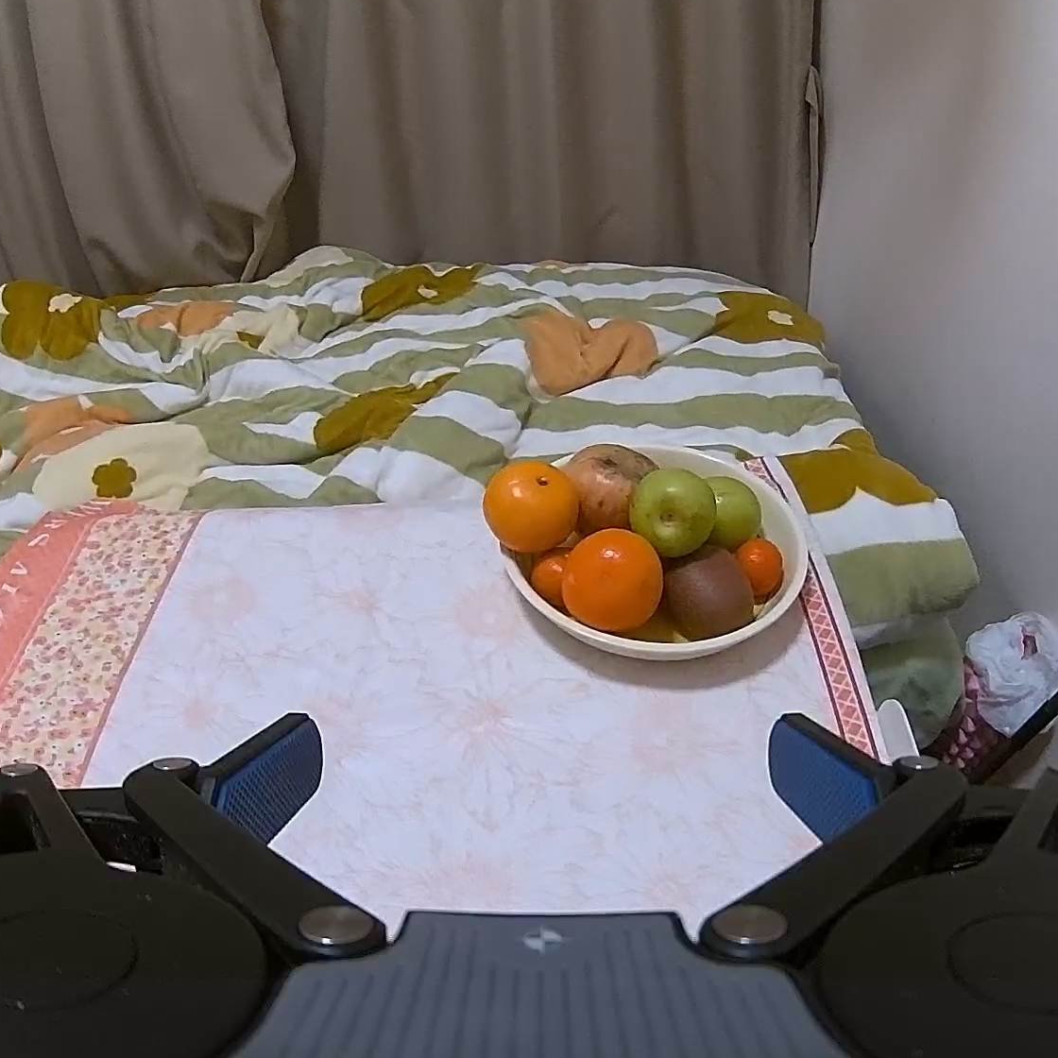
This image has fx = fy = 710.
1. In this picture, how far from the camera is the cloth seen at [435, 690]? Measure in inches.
16.1 inches.
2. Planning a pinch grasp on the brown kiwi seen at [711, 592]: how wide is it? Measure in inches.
2.1 inches.
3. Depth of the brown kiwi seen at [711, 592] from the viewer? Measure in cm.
40.4 centimetres.
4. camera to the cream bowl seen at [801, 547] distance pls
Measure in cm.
44.0 centimetres.
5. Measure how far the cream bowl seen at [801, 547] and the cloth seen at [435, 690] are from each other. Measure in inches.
9.8 inches.
